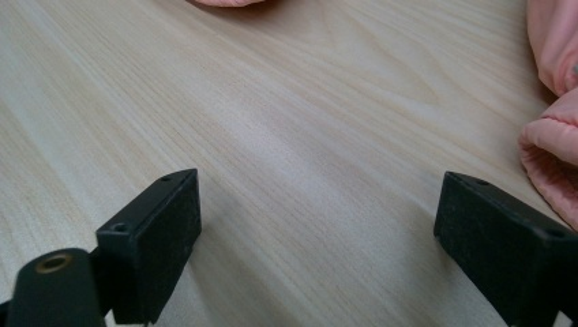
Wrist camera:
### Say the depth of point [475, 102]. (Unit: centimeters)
13.0

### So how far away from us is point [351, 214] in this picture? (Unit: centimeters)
10.5

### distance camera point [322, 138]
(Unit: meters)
0.121

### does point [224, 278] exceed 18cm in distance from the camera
No.

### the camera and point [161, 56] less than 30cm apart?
Yes.

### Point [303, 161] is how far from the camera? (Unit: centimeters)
11.5

